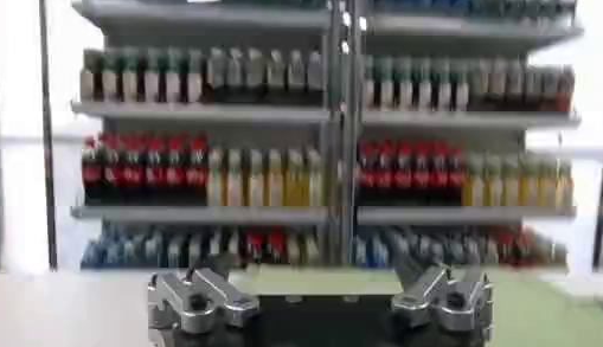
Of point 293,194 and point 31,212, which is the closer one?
point 293,194

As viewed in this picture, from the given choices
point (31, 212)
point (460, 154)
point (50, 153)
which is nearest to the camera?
point (50, 153)

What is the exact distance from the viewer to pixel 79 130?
1.758 meters

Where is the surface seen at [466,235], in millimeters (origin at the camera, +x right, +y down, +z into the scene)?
(693, 259, 1666)

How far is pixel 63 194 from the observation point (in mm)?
1779

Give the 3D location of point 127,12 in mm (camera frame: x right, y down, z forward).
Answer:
(-596, -552, 1305)

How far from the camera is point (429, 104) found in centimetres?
149.8

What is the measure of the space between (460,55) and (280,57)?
88.6 cm

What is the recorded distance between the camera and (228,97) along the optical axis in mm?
1395

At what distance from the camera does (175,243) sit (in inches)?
57.11

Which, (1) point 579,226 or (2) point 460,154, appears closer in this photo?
(2) point 460,154

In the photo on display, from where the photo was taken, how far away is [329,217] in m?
1.411

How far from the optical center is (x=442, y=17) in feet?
4.929

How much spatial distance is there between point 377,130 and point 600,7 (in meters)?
1.439

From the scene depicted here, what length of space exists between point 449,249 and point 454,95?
596mm

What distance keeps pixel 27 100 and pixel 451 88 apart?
193.6 centimetres

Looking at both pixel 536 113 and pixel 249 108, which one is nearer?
pixel 249 108

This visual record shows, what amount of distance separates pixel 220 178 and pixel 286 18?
24.29 inches

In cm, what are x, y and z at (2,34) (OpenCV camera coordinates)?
(-142.1, -66.0, 179.4)

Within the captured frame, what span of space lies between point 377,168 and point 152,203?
82.1 centimetres

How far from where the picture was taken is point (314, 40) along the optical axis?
158.5 cm

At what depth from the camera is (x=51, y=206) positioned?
1235mm

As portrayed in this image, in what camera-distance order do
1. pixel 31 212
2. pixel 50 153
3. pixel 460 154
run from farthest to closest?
pixel 31 212, pixel 460 154, pixel 50 153
